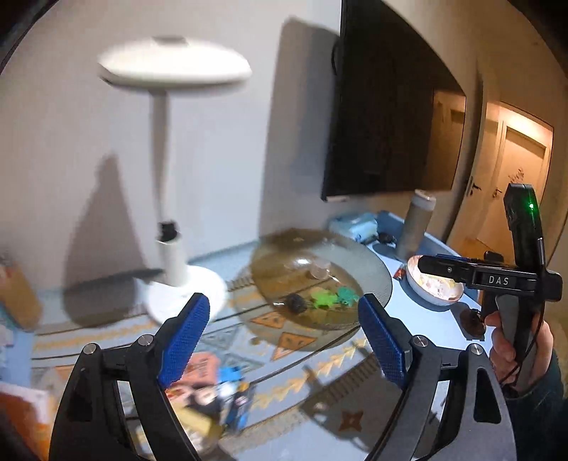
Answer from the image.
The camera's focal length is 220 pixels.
From where the picture was taken, the spot at pixel (278, 368) is about 11.2 inches away.
The photo places the spot at pixel (303, 133) at a depth of 17.8 inches.
The actual distance between the spot at pixel (214, 135) and the spot at pixel (278, 368) is close to 16.2 inches.
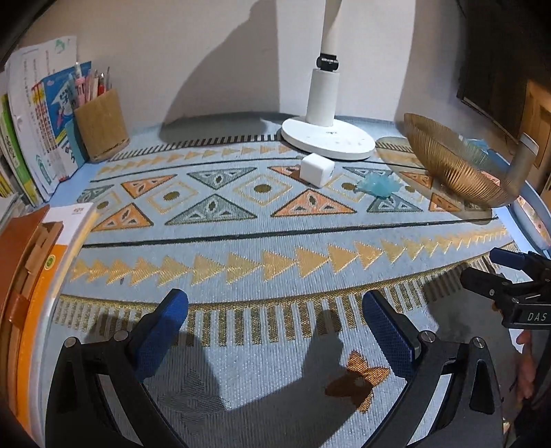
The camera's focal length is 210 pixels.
From where the picture was taken, the spot at pixel (341, 223) is about 7.5 inches away.
The photo places the spot at pixel (201, 165) at a depth of 10.0 inches.
The actual distance between the spot at pixel (211, 366) and the spot at pixel (341, 223) is close to 6.3 inches.
